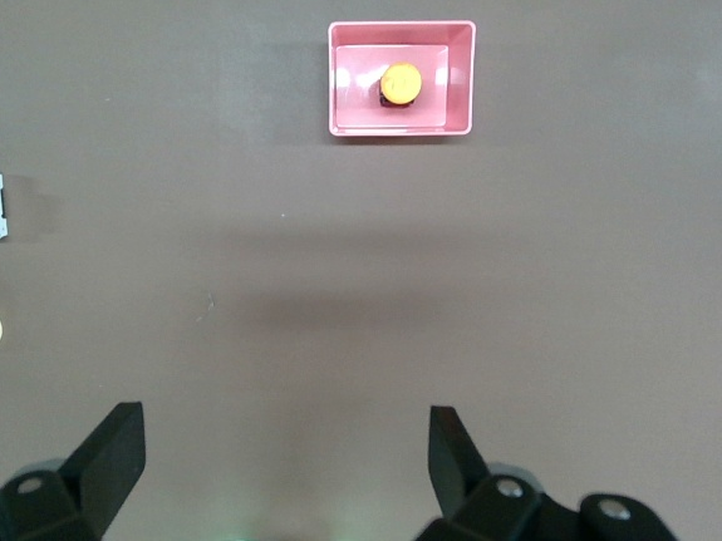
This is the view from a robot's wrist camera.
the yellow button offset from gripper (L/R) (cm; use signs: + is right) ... 9.1
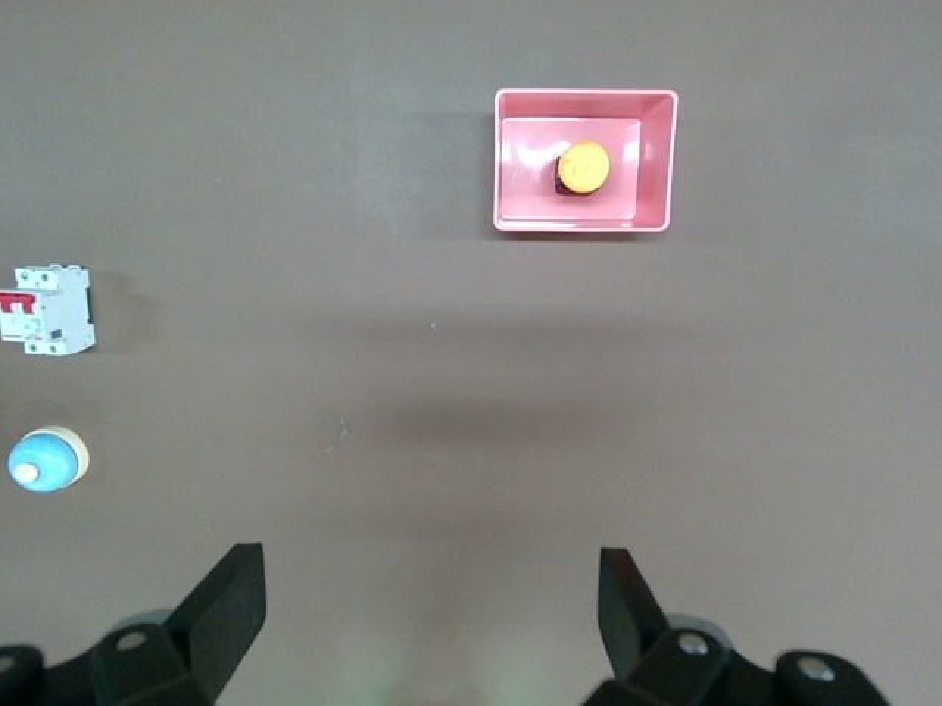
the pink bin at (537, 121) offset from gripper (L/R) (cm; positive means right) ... 7.1
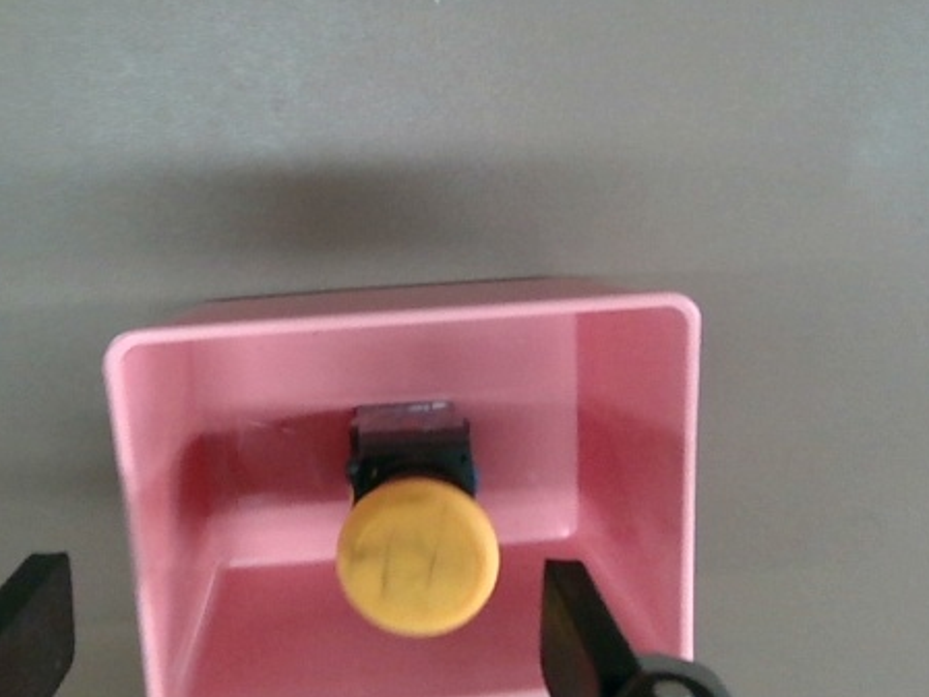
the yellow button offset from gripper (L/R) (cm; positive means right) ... 2.3
